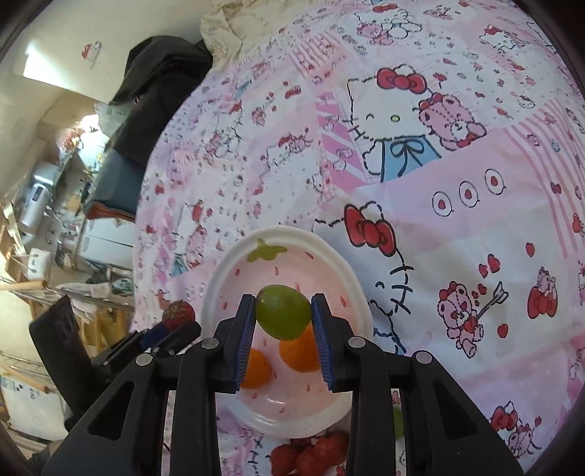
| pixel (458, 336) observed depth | 0.10 m |
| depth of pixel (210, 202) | 0.32 m |
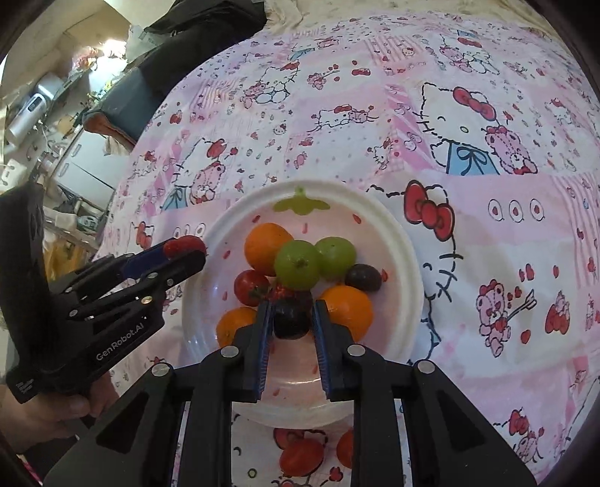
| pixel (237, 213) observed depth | 0.21 m |
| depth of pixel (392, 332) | 0.13 m |
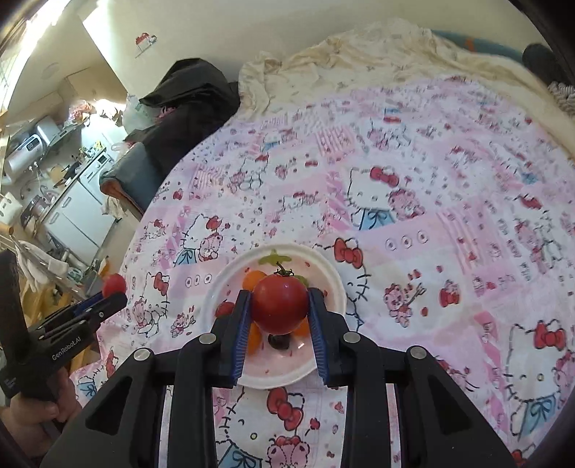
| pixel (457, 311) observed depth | 0.18 m |
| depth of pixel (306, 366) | 0.21 m |
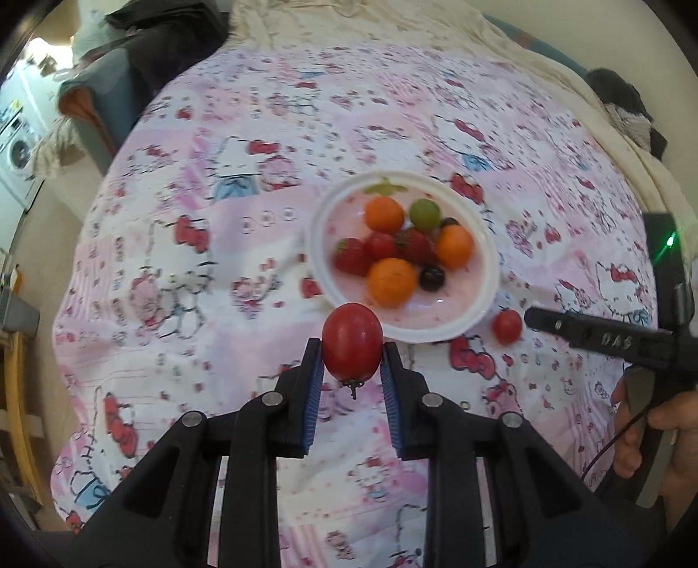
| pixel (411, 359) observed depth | 0.23 m |
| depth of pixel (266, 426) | 0.06 m |
